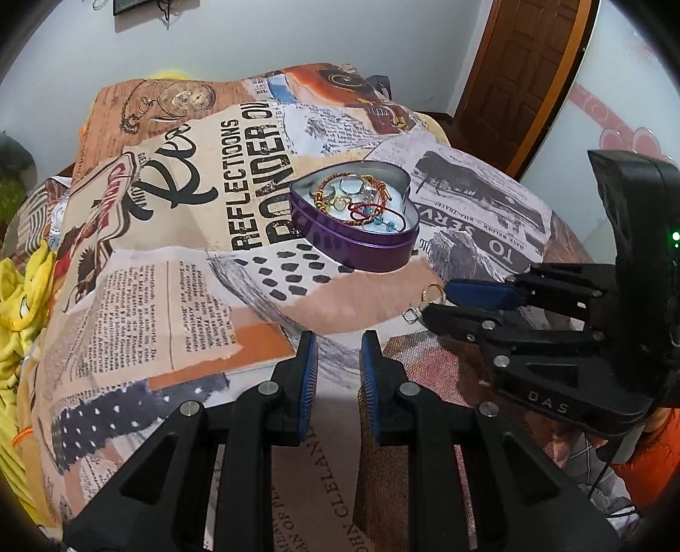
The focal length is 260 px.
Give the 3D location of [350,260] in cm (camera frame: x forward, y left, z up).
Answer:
(18.0, -0.7, 1.0)

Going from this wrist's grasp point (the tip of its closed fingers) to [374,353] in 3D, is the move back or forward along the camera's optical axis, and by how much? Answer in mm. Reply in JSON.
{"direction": "back", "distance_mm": 32}

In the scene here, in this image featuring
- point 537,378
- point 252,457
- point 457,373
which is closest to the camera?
point 252,457

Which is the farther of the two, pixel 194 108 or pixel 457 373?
pixel 194 108

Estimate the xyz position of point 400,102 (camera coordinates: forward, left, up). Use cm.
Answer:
(157.5, -43.1, 125.2)

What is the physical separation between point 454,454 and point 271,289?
14.1 cm

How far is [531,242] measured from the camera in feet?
0.680

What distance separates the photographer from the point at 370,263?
17.7cm

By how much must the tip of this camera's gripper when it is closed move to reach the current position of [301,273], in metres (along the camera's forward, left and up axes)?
(0.046, 0.027, 0.035)

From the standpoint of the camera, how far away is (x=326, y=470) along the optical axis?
0.089 meters

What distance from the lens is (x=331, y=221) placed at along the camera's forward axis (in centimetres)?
16.8

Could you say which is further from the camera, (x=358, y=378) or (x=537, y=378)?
(x=358, y=378)

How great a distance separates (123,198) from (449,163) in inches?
14.07

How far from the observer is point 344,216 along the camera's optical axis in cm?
18.6

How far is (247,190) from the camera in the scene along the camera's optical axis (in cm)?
22.7

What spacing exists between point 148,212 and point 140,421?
6.73 inches

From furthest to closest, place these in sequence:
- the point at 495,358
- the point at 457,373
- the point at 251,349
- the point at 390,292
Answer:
the point at 390,292 > the point at 457,373 > the point at 251,349 > the point at 495,358

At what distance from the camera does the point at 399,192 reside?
200mm

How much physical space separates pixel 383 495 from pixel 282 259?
0.524 feet

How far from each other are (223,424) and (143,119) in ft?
1.774

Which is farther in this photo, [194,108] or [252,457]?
[194,108]

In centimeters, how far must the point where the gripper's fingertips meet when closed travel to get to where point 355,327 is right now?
2.6

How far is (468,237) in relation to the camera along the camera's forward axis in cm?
20.4

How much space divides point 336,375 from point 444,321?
0.071 m

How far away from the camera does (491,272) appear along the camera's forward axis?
18.8cm

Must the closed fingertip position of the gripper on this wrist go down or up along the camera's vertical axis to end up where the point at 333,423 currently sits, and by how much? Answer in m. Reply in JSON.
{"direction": "down", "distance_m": 0.032}

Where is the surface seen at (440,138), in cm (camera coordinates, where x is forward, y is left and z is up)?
(48.8, -21.8, 29.7)
